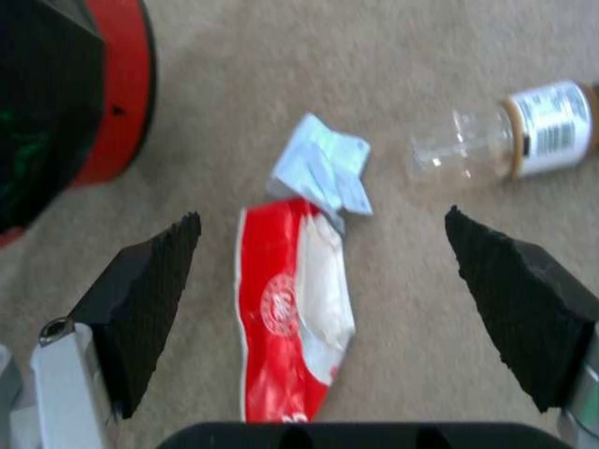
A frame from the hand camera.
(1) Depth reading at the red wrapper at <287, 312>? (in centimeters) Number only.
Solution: 25.6
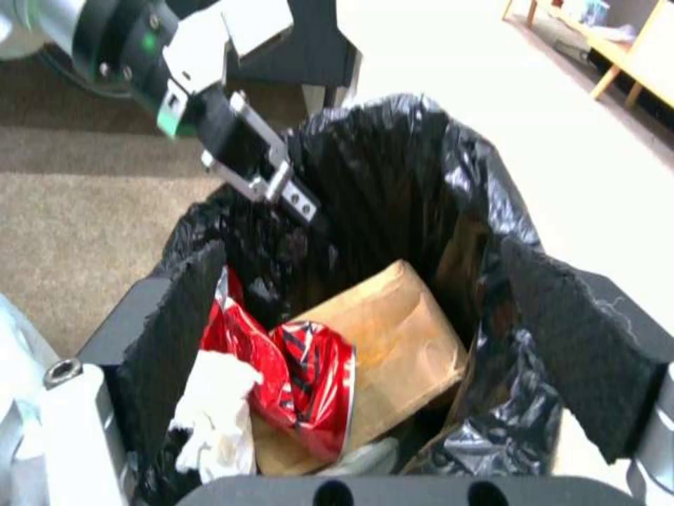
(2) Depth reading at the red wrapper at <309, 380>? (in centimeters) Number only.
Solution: 19.0
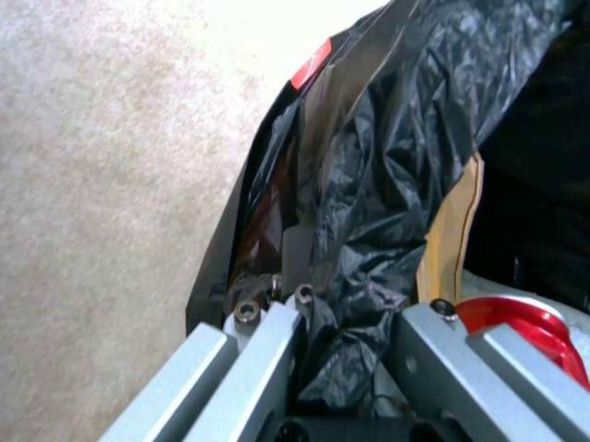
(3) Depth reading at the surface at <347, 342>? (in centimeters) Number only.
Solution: 8.9
